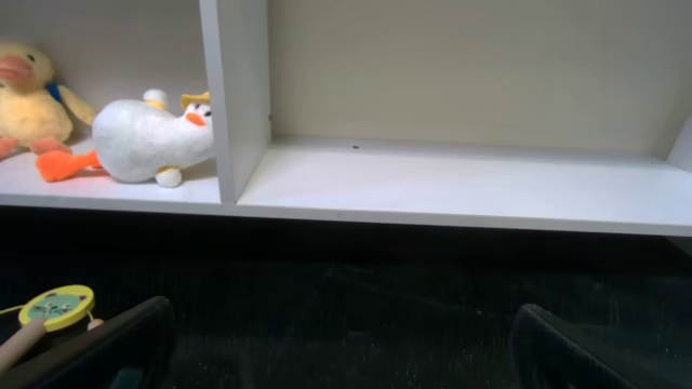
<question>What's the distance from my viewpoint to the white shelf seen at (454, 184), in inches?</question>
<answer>14.3</answer>
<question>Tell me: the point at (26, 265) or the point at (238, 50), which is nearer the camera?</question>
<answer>point at (238, 50)</answer>
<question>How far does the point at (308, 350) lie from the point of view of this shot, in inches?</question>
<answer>11.3</answer>
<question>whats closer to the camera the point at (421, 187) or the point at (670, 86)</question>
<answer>point at (421, 187)</answer>
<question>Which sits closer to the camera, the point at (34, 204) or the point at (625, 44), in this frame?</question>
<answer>point at (34, 204)</answer>
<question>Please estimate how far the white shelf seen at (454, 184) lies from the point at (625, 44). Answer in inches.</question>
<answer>11.0</answer>
